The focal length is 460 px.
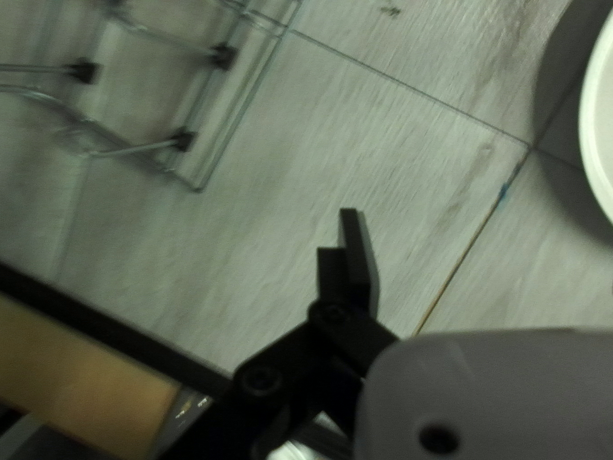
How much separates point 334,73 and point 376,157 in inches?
2.77

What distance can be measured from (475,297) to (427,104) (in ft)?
0.512

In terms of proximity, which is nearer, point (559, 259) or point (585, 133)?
point (585, 133)

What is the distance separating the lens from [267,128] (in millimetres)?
363

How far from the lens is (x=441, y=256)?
36.3cm

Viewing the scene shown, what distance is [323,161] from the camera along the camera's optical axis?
1.190ft

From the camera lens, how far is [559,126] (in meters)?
0.329

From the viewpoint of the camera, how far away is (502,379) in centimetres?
7.2

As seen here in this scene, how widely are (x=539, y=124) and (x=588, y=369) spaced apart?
30.2 cm

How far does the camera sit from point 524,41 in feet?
1.042

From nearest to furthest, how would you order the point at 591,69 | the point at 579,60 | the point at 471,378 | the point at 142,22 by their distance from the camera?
1. the point at 471,378
2. the point at 591,69
3. the point at 579,60
4. the point at 142,22

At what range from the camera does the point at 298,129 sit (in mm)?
359

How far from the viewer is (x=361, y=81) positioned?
34.2cm

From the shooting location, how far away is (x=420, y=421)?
68mm

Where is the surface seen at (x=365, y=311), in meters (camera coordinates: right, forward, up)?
(0.013, 0.104, -0.019)

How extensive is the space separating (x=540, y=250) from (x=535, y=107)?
107mm

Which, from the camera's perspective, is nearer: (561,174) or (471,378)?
(471,378)

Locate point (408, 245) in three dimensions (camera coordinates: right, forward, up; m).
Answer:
(0.081, 0.365, -0.012)

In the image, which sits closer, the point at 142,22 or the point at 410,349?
the point at 410,349

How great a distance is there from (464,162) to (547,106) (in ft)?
0.221

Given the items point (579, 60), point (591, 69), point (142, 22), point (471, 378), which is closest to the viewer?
point (471, 378)

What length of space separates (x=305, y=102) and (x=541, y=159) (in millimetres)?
180

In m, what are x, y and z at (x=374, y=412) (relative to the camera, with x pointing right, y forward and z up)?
(0.011, 0.071, -0.028)
